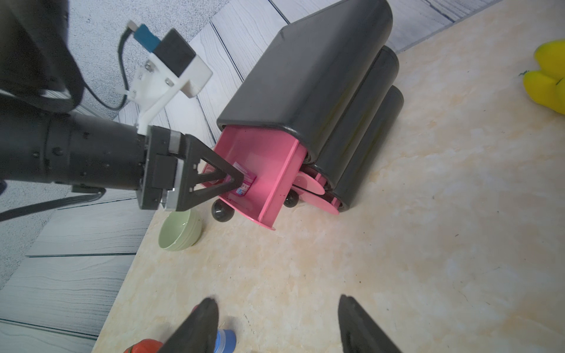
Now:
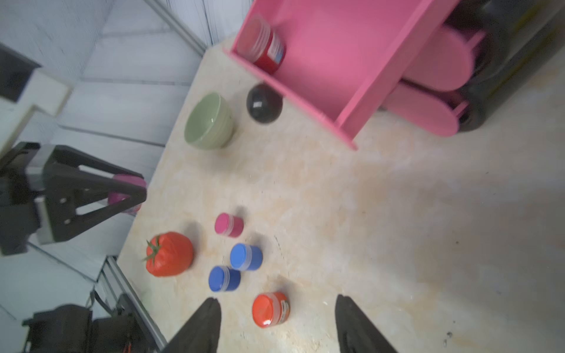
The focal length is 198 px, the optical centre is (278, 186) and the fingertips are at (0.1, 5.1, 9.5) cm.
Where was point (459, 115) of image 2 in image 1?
[336, 204]
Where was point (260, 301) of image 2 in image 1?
out of view
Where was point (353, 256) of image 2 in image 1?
[303, 313]
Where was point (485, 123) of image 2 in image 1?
[352, 205]
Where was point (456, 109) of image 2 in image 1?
[332, 202]
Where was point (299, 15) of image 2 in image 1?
[239, 161]
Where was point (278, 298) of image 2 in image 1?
out of view
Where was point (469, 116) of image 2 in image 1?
[342, 203]
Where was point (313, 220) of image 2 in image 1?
[272, 291]
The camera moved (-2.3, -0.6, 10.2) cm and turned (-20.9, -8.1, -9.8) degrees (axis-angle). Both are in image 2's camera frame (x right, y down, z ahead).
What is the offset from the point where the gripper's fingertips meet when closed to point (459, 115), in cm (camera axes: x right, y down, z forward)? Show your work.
In image 1: (336, 204)
Lens distortion: small
Without the rotation = (336, 204) rotated by (20.9, 8.1, 9.8) degrees = (372, 143)
Disparity in x = 372 − 459 = -87 px
Pixels from centre = 372 − 278 = 94 px
Depth = (focal length × move right − pixels from centre × move ahead) / disparity = (198 × (-2.3) − 94 × 10.2) / (-87) = (-455.4 − 958.8) / (-87) = -1414.2 / (-87) = 16.3 cm
Right of the camera ≈ 14.9 cm
Down from the camera ≈ -5.4 cm
From the fingertips = (right, down, depth) − fingertips = (14.9, -5.4, 16.3) − (0.1, 5.1, 9.5) = (14.8, -10.5, 6.8) cm
Between the fingers? no
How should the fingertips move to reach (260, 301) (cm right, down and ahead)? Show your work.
In image 1: out of view, so can't triangulate
Depth ≈ 22.2 cm
Right of the camera ≈ -2.1 cm
Down from the camera ≈ 12.1 cm
From the fingertips = (right, down, depth) − fingertips = (-2.1, 12.1, 22.2) − (0.1, 5.1, 9.5) = (-2.2, 7.0, 12.7) cm
Between the fingers? no
